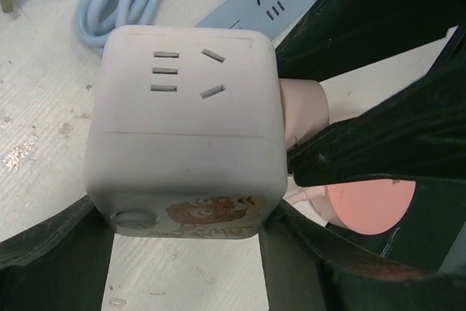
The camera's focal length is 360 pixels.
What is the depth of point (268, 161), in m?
0.095
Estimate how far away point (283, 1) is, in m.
0.273
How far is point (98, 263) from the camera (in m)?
0.124
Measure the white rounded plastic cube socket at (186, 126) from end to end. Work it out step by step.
Actual size ≈ 6.8 cm
Endpoints: (183, 236), (189, 28)
Size in pixels = √((189 - 183)² + (236 - 28)²) = 208 px
